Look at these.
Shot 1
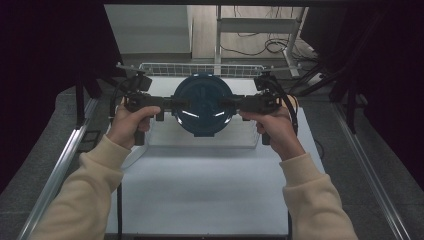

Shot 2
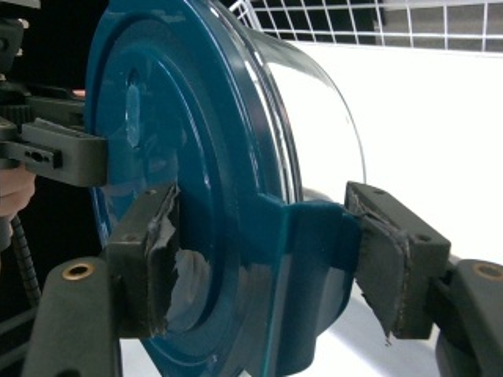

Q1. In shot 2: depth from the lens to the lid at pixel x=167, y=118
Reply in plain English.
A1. Looking through the camera, the lid at pixel x=167, y=118 is about 9.9 cm away.

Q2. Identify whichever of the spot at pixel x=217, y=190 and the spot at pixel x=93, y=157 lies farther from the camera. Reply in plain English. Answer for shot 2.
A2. Ranking the spot at pixel x=217, y=190 and the spot at pixel x=93, y=157 by depth, the farther comes out as the spot at pixel x=93, y=157.

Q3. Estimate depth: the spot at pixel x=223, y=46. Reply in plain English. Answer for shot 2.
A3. The estimated depth of the spot at pixel x=223, y=46 from the camera is 7.8 cm.

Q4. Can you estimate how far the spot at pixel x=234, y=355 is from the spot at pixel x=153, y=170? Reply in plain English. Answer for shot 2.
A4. Measured point to point, the spot at pixel x=153, y=170 and the spot at pixel x=234, y=355 are 6.5 cm apart.

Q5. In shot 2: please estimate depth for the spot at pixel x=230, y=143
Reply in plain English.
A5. From the lens, the spot at pixel x=230, y=143 is about 7.9 cm away.

